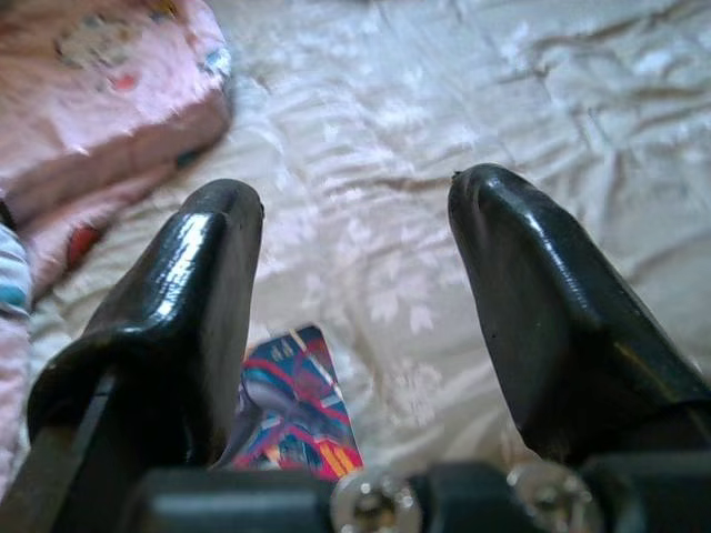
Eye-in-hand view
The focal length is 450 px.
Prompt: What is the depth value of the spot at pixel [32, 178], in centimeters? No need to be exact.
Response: Looks like 54 cm.

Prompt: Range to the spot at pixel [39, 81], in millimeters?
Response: Its depth is about 795 mm.

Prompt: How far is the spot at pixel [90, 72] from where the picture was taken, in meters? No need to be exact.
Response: Roughly 0.80 m.

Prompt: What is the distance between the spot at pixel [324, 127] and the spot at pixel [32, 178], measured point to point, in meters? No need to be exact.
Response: They're about 0.38 m apart.

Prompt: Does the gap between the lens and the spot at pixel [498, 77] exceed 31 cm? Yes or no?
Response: yes

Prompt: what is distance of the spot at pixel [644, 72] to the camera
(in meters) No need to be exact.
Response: The camera is 0.66 m from the spot at pixel [644, 72].

